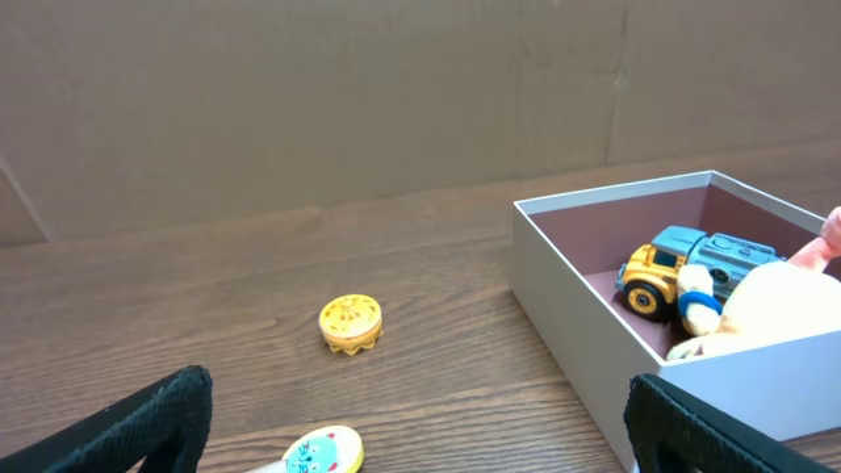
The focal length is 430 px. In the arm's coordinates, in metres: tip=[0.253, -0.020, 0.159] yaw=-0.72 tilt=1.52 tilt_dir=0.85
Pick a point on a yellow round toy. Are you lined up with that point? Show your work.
Yellow round toy: pixel (351, 315)
Where the gripper would land if lowered vertically: below the picture
Offset right in the picture: about -0.067 m
Offset up in the picture: about 0.207 m
Picture right, in the arm's axes = (cos(yaw), sin(yaw)) = (cos(-0.72), sin(-0.72)) = (0.752, -0.659)
Picture up, in the arm's axes = (-sin(yaw), cos(yaw)) = (0.659, 0.752)
Move = offset right * picture right + offset up * picture up = -0.067 * (0.752, -0.659) + 0.207 * (0.659, 0.752) = (0.086, 0.200) m
Target = tip + move = (0.253, -0.020) + (0.086, 0.200) = (0.339, 0.180) m
Distance to move = sqrt(0.086^2 + 0.200^2) = 0.218 m
Lined up (within 0.02 m)? 0.218 >= 0.02, so no
